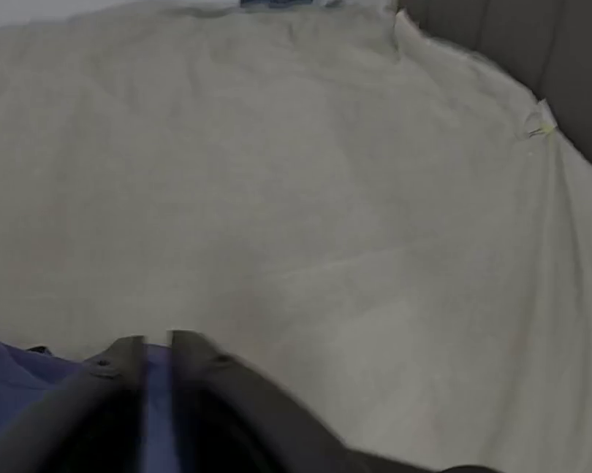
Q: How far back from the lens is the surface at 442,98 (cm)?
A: Approx. 53.6 cm
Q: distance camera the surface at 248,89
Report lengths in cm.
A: Approx. 50.3 cm
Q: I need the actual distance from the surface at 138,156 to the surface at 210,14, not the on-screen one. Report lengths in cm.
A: Approx. 50.8 cm
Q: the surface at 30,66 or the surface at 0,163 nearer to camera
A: The surface at 0,163
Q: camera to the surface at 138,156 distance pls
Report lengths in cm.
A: Approx. 38.7 cm
